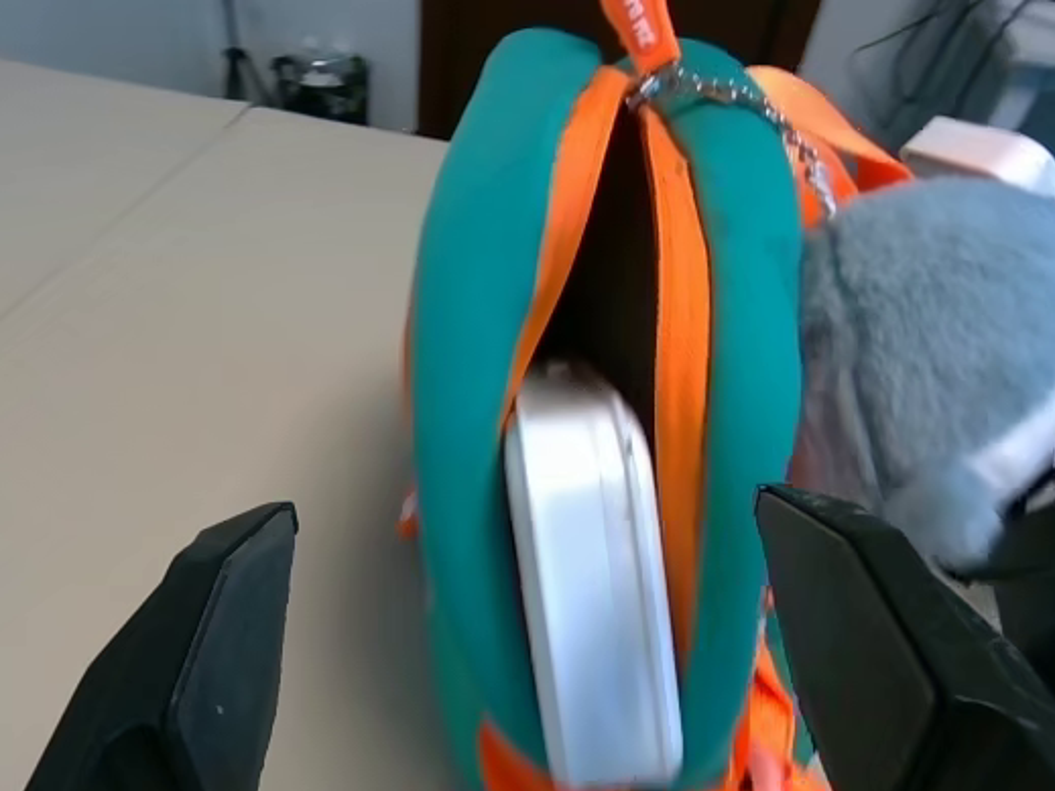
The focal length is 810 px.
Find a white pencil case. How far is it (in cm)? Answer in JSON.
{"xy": [590, 568], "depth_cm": 16.3}
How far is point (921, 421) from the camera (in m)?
0.151
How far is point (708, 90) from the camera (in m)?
0.173
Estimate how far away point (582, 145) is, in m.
0.163
